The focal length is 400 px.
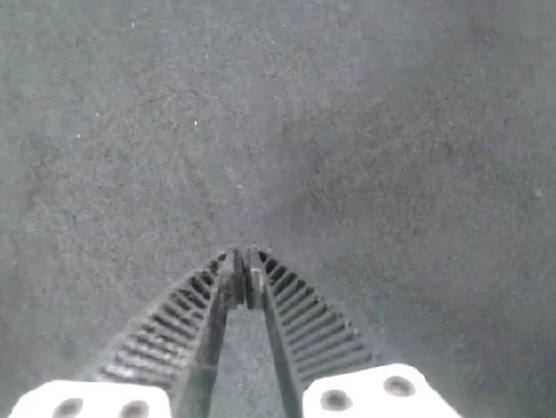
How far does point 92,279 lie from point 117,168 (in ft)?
0.15

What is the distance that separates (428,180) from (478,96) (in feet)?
0.12

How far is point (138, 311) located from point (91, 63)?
10.3 cm

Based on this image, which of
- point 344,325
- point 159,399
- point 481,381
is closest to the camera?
point 159,399

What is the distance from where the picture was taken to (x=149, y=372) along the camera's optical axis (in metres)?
0.08

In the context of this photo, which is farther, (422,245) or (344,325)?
(422,245)

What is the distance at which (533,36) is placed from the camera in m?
0.16

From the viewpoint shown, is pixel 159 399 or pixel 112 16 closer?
pixel 159 399

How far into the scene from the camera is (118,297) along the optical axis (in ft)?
0.53

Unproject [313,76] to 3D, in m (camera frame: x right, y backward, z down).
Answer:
(0.014, -0.162, -0.053)

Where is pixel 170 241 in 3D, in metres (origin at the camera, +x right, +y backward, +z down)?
(-0.043, -0.162, 0.013)

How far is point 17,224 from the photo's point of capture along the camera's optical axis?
6.48 inches

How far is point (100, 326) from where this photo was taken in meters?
0.16

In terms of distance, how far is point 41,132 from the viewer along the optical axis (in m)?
0.17

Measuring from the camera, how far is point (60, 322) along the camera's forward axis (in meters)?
0.16

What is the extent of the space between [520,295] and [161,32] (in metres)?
0.18

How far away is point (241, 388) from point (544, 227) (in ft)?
0.44

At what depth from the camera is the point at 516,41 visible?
0.522 feet

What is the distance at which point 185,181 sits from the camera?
16.2 centimetres

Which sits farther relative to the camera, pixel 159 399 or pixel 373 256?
pixel 373 256

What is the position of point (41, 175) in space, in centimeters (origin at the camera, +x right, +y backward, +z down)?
(-9.7, -16.5, -1.4)

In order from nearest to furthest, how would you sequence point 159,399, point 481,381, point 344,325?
1. point 159,399
2. point 344,325
3. point 481,381

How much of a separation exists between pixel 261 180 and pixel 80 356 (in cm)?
10.1
